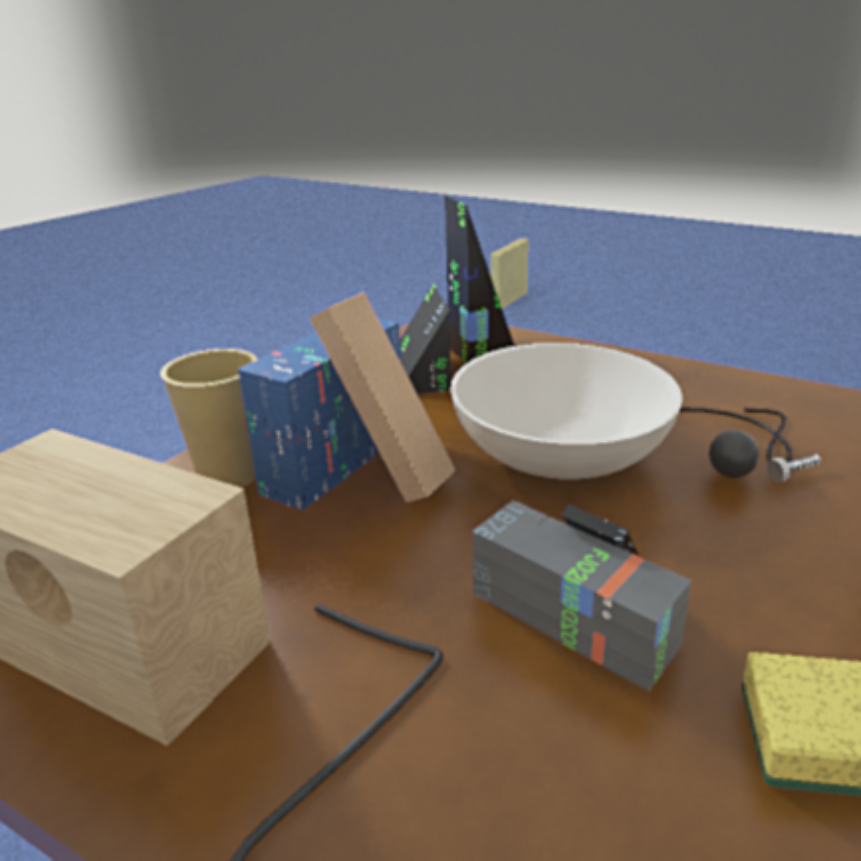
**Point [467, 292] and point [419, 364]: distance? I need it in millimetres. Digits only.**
99

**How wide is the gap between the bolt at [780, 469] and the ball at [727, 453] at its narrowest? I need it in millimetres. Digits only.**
11

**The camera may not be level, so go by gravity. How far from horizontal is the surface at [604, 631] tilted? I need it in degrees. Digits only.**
90

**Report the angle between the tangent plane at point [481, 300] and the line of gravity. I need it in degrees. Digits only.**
0

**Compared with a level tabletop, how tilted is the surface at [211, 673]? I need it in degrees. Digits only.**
90

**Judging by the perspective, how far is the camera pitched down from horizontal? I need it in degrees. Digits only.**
29

